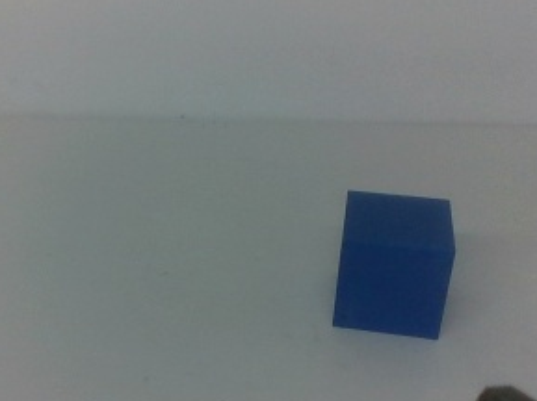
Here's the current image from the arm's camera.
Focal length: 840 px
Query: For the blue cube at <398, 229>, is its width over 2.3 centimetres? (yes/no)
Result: yes
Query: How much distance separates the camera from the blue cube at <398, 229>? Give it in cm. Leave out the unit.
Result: 38.9
